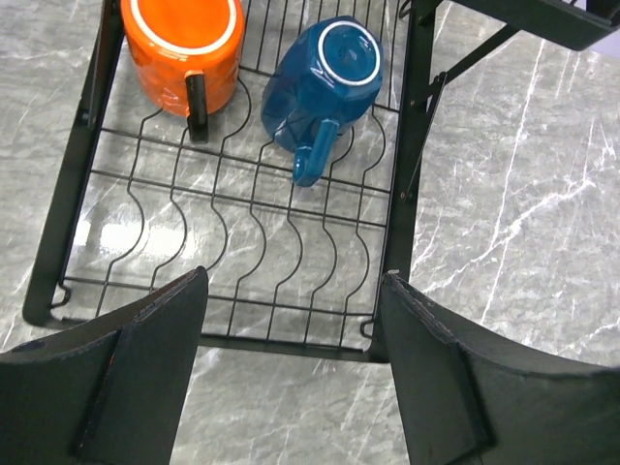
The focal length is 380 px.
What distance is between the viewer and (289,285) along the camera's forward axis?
37.5 cm

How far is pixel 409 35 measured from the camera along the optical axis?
16.06 inches

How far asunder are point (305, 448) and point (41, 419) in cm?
35.2

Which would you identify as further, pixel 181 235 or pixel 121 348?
pixel 181 235

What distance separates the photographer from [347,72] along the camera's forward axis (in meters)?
0.261

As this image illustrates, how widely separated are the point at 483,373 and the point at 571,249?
0.523m

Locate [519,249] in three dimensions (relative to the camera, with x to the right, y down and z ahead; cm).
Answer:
(25.8, 1.8, 46.0)

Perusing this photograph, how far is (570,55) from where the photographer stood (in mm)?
519

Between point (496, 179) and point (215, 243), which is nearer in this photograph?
point (215, 243)

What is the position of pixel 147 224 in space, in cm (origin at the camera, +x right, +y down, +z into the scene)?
(-14.6, -1.0, 34.4)

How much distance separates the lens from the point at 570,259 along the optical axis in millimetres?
482

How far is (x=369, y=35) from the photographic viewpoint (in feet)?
0.883

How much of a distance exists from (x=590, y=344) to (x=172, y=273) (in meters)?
0.511

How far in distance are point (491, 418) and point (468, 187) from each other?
42.7 cm

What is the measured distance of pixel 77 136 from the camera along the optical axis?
0.283 metres

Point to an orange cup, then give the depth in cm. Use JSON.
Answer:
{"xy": [184, 48], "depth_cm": 25.7}

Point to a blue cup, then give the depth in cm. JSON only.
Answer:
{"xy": [325, 82], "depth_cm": 25.9}

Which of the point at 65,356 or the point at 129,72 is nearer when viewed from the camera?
the point at 65,356

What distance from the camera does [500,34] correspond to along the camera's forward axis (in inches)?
10.24
